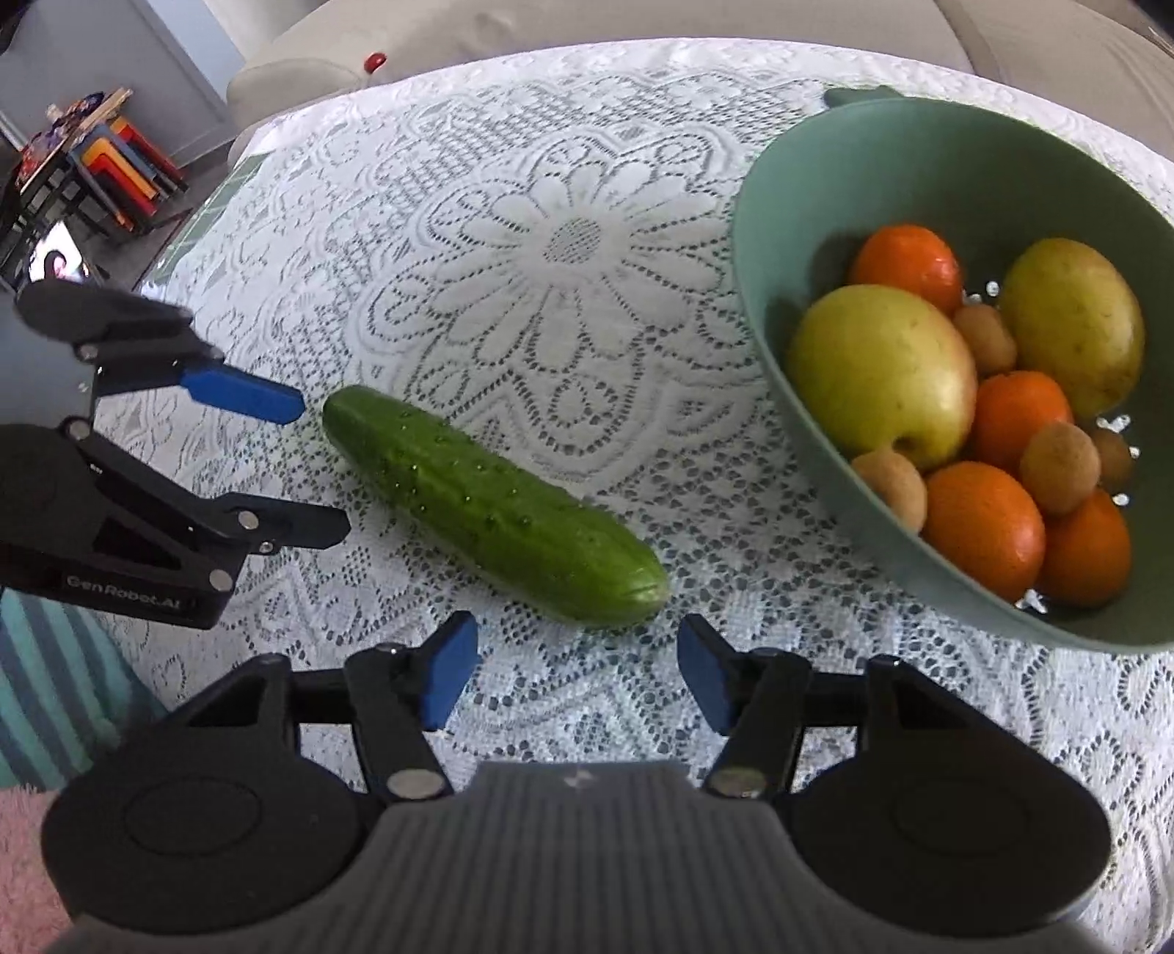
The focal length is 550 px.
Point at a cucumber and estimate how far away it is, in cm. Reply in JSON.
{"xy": [548, 548], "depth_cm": 14.0}
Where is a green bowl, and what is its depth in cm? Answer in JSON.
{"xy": [992, 183], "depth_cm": 14.4}
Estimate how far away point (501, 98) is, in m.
0.355
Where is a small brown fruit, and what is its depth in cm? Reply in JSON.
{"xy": [886, 472], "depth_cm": 12.6}
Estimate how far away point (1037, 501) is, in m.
0.114
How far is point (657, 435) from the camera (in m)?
0.202
